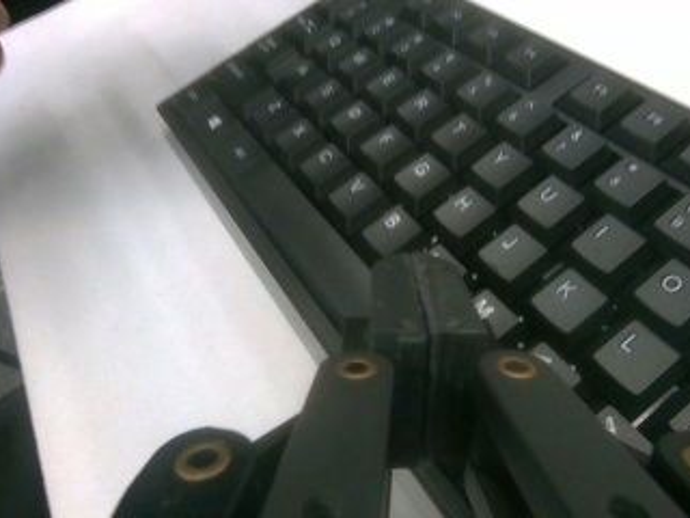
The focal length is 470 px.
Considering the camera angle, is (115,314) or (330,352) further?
(115,314)

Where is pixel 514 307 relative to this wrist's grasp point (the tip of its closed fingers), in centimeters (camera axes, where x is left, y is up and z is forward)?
(-2.9, -0.6, 0.7)

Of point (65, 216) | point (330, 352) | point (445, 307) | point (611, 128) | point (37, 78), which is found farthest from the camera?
point (37, 78)

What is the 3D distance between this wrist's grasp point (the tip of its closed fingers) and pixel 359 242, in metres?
0.03

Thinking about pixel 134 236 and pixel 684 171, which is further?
pixel 134 236

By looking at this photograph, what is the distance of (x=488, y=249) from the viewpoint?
124mm

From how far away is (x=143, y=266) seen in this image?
18.0 centimetres

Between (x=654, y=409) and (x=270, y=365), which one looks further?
(x=270, y=365)

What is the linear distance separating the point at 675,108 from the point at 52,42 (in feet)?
1.09

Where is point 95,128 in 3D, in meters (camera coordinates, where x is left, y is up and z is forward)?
(0.122, 0.064, 0.235)

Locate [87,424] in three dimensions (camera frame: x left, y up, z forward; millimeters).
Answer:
(81, -52, 151)

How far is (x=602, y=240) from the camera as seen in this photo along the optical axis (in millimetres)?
116

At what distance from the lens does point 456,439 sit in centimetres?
7.7

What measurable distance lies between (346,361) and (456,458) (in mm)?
27

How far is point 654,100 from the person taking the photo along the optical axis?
13.6 centimetres

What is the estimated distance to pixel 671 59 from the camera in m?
0.17

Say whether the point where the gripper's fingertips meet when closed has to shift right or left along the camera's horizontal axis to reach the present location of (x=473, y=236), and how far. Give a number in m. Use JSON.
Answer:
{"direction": "right", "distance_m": 0.021}

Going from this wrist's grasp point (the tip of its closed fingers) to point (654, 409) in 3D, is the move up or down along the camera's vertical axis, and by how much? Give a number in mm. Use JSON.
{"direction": "down", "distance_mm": 26}

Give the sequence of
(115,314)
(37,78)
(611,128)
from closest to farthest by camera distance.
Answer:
(611,128), (115,314), (37,78)

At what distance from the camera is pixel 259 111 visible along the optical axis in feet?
0.59

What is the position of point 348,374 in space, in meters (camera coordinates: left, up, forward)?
(-0.001, -0.017, 0.068)

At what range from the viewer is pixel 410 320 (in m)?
0.08

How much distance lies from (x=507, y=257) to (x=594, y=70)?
78 millimetres

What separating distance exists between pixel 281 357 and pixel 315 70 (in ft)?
0.37

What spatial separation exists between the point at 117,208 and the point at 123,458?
104 millimetres

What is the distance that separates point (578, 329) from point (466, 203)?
46 mm

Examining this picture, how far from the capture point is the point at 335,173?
0.15 meters
